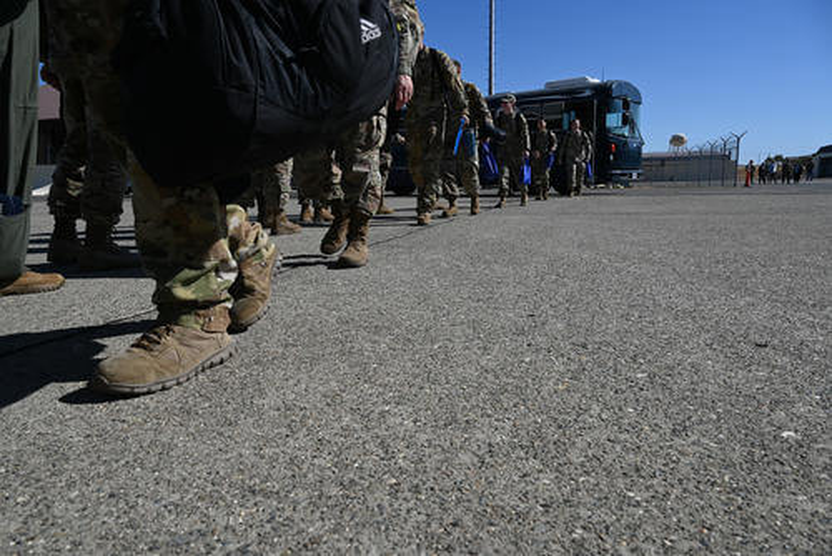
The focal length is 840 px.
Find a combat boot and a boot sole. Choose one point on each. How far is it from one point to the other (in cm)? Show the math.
Combat boot: at (167, 357), depth ≈ 166.3 cm
Boot sole: at (162, 383), depth ≈ 164.2 cm
Offset in the image plane ≈ 5.0 cm
Depth offset = 166.3 - 164.2 = 2.1 cm
Total distance = √(offset in the image plane² + depth offset²) = √(5.0² + 2.1²) = 5.4 cm
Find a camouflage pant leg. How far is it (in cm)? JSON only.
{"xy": [192, 245], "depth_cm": 169.9}
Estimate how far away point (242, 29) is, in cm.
151.4
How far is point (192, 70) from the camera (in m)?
1.51
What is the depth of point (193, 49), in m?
1.50
